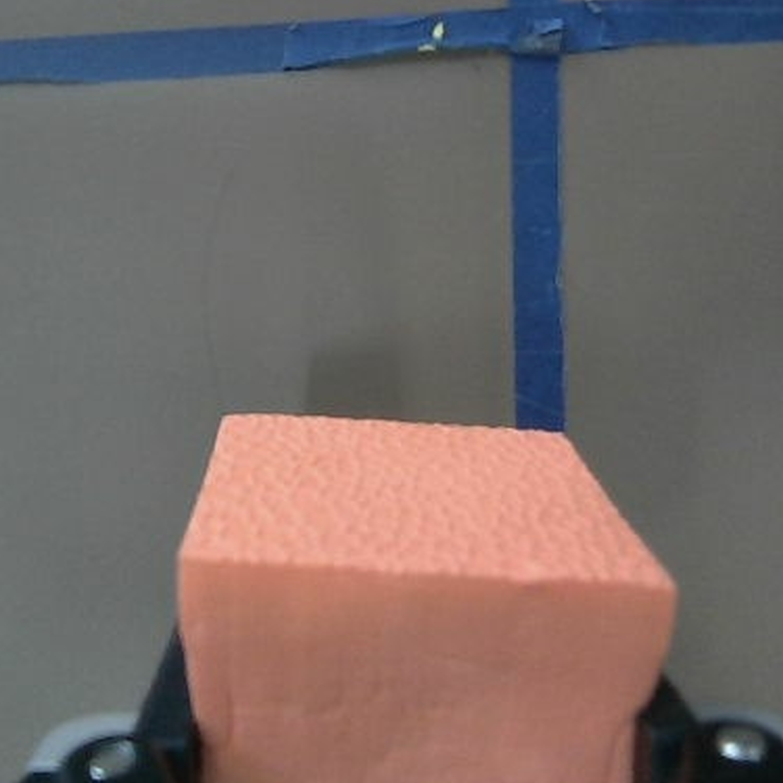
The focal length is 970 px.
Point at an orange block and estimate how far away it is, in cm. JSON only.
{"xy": [426, 614], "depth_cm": 11.7}
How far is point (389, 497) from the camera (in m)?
0.138
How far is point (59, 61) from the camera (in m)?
0.201
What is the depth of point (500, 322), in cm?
19.6
